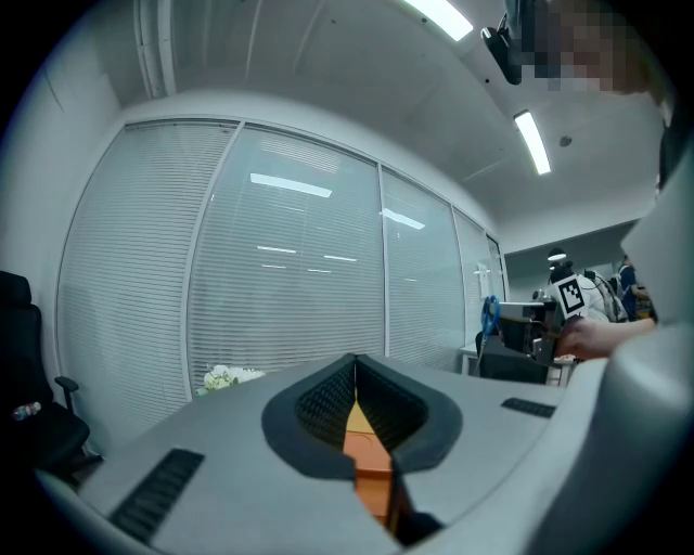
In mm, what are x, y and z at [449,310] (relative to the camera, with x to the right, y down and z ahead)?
(945, 317, 1377)

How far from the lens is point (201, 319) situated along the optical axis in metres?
0.591

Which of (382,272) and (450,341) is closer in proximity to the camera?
(382,272)

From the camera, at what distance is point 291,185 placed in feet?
2.904

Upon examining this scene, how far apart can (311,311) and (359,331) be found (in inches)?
12.22

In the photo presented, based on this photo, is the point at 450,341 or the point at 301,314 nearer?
the point at 301,314

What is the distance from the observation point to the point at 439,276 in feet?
4.496

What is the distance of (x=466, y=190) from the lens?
217.5cm

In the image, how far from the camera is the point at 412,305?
1.157 metres

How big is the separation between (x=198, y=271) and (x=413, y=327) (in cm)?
135.2

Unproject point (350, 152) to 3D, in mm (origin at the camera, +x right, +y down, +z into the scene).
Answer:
(19, -999, 1126)

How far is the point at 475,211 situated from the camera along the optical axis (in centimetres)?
216.7

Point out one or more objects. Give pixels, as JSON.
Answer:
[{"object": "box", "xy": [367, 455]}]

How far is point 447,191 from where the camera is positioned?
1.783 metres

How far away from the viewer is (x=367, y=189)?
1.146 m

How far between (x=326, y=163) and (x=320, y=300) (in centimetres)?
95.6

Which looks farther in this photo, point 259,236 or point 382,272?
point 382,272

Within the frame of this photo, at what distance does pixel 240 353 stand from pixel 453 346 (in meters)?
1.707
